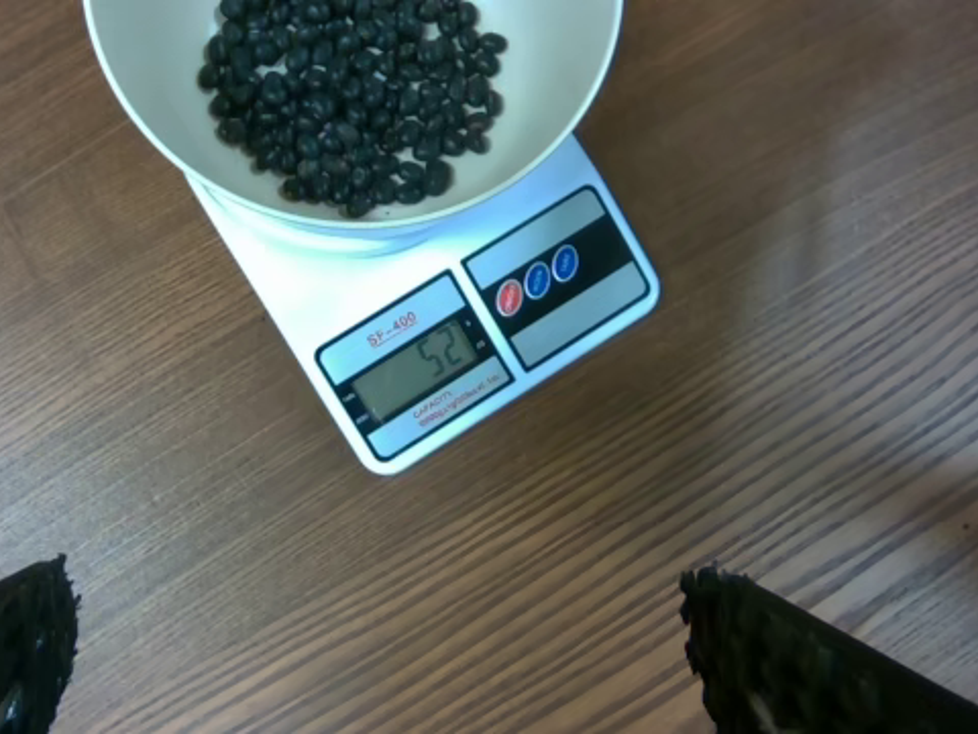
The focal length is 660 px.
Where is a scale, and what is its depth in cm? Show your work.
Position in the image: (428, 327)
Endpoints: (286, 335), (584, 153)
Apparent size = √((584 − 286)² + (335 − 153)²) = 349 px
Real size ≈ 14.9 cm
Distance from the camera = focal length × real size ÷ apparent size = 660 × 14.9 ÷ 349 = 28.2 cm
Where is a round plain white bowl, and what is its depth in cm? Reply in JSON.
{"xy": [153, 33], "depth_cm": 23.4}
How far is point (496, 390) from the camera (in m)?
0.283
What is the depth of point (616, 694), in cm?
29.3
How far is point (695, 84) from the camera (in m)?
0.315
